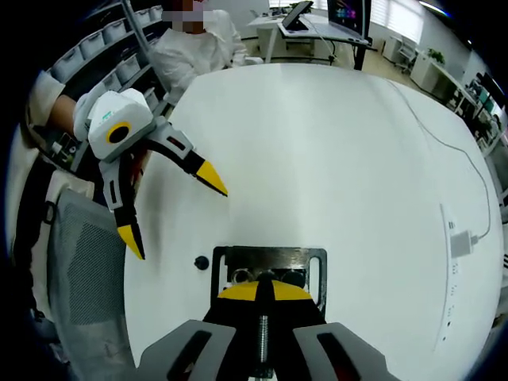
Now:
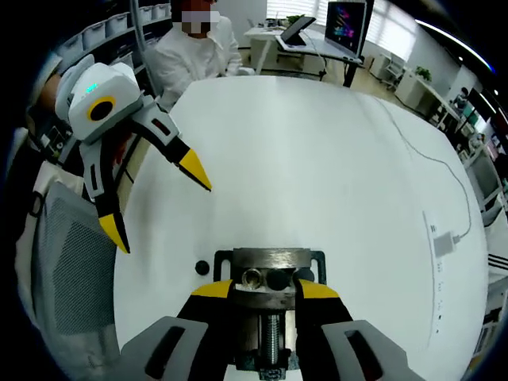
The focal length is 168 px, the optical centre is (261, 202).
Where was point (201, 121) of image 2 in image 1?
[204, 117]
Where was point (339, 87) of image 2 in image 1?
[351, 72]
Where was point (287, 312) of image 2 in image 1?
hidden
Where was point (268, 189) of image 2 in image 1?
[271, 184]
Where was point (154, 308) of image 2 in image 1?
[163, 301]
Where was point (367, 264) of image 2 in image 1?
[374, 263]
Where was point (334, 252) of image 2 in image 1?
[338, 251]
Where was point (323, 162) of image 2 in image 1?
[330, 153]
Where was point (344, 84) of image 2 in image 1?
[355, 67]
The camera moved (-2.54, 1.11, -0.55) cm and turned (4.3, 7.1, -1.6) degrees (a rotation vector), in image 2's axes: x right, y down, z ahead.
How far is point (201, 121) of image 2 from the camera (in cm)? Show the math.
Same point in image 1: (204, 117)
Lens distortion: too large to triangulate
Depth by eye ≈ 30.9 cm
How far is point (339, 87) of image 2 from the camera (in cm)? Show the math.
Same point in image 1: (351, 72)
Lens distortion: too large to triangulate
Depth by eye ≈ 41.3 cm
